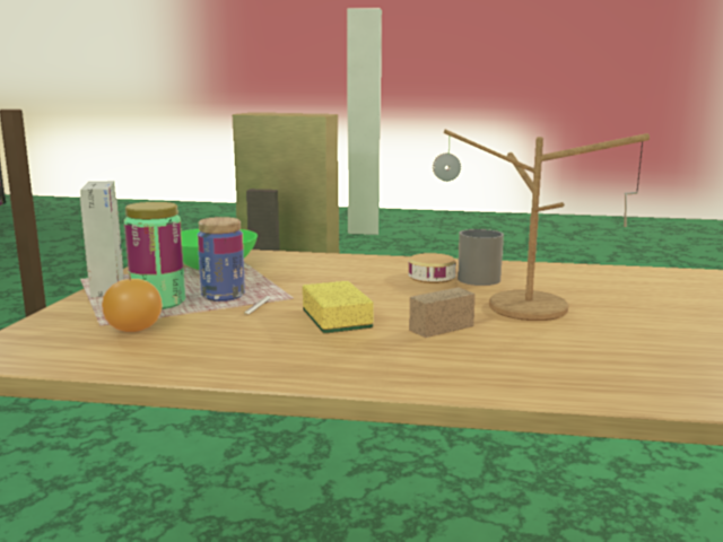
Assess if the can at pixel (432, 268) is at a larger distance from the camera than the box at pixel (441, 312). True or false?
True.
Depth estimate for the jar at pixel (156, 248), please.
1016 mm.
Between the box at pixel (441, 312) and the jar at pixel (156, 248), what's the distance?
423 mm.
Please report the distance between the lens and the mug at pixel (480, 256).
1166 mm.
